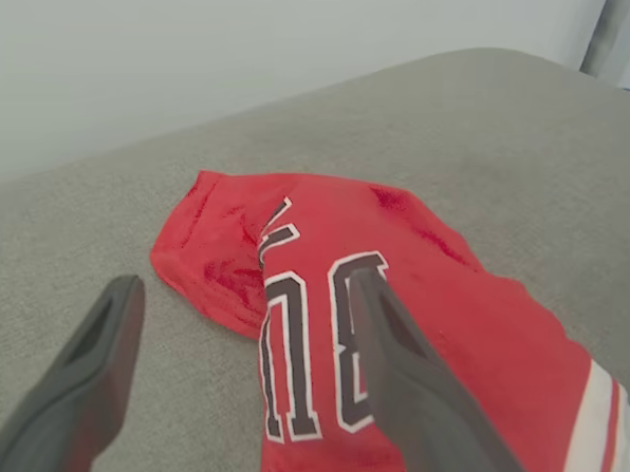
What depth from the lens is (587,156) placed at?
43.5 cm

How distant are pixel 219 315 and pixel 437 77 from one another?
0.40 metres

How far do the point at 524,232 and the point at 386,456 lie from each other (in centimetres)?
22.0

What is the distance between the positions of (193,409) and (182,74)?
475mm

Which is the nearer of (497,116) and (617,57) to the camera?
(497,116)

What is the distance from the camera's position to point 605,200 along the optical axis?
387 mm

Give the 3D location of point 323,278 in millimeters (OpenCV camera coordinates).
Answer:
(3, 16, 196)

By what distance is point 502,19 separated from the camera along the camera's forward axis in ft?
2.97

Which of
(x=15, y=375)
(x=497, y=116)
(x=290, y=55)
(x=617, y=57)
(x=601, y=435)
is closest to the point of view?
(x=601, y=435)

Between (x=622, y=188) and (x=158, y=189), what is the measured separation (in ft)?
1.14

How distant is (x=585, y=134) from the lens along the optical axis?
1.526ft

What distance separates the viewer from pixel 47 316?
0.27 m

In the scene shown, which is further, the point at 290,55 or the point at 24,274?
the point at 290,55

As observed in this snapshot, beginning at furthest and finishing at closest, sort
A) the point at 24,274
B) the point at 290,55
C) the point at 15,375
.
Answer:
the point at 290,55, the point at 24,274, the point at 15,375

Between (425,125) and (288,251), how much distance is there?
29.7 centimetres

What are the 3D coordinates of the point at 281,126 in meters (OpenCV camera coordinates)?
(-0.031, -0.097, 0.457)

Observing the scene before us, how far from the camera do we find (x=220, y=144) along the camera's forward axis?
433mm

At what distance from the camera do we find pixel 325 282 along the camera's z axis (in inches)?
7.68

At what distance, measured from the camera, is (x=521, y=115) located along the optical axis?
19.21 inches

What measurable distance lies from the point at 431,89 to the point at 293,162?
0.659 feet

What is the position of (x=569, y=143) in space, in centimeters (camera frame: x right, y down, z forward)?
(21.2, -7.8, 45.0)

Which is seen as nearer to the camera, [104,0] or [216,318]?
[216,318]

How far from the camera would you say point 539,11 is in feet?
3.12
